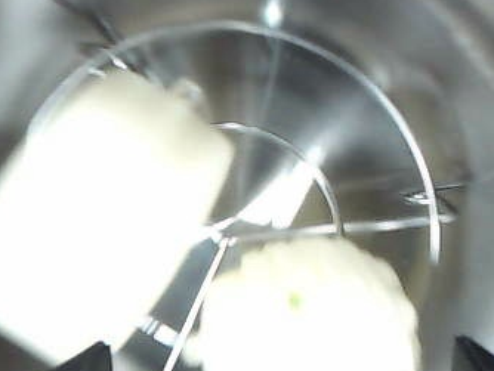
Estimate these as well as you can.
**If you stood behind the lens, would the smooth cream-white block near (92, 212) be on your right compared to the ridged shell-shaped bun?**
no

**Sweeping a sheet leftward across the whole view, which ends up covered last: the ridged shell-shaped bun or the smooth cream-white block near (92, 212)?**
the smooth cream-white block

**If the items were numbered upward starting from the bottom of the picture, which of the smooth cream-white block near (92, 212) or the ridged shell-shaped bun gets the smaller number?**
the ridged shell-shaped bun

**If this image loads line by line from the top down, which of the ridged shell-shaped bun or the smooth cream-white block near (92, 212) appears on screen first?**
the smooth cream-white block

